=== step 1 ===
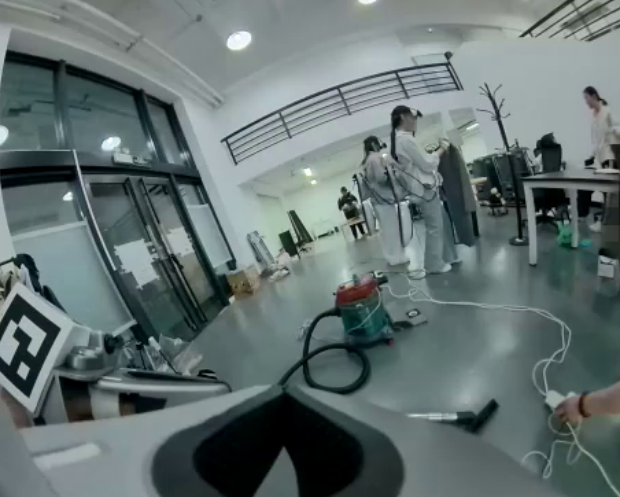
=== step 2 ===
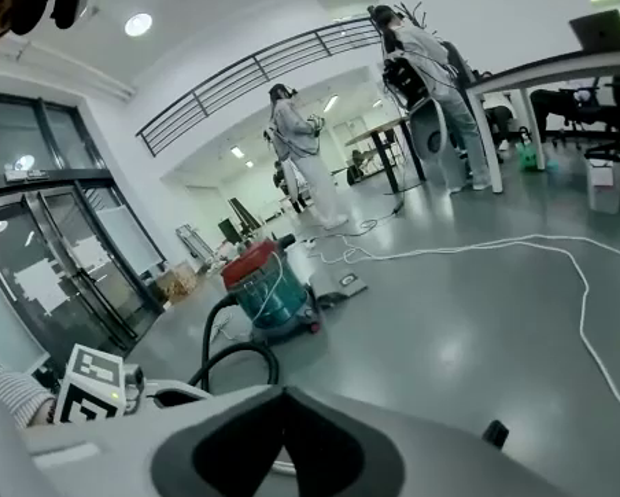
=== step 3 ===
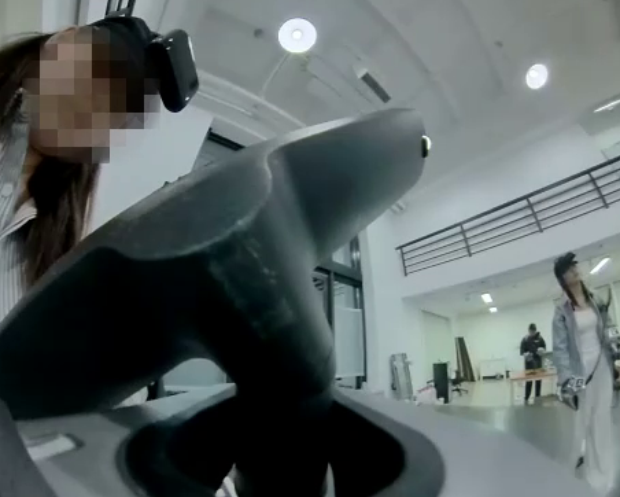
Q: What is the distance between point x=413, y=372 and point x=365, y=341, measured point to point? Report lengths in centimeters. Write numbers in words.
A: One hundred seventy-two centimetres
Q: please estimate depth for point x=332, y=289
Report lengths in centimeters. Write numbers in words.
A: Three hundred fifty-five centimetres
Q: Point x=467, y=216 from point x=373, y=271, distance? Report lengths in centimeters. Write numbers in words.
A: Two hundred forty-seven centimetres
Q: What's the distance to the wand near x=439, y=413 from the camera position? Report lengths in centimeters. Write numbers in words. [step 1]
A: Sixty-six centimetres
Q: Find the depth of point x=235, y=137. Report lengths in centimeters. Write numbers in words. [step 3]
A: Three hundred forty-one centimetres
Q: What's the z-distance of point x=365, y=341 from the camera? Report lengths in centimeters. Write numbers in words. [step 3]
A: Three hundred seventy-two centimetres
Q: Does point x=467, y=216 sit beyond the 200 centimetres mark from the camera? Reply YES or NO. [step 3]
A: YES
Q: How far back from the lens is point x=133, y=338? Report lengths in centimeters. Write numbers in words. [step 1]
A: One hundred sixty-eight centimetres
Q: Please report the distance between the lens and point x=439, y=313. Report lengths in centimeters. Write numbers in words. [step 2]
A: Sixty-five centimetres
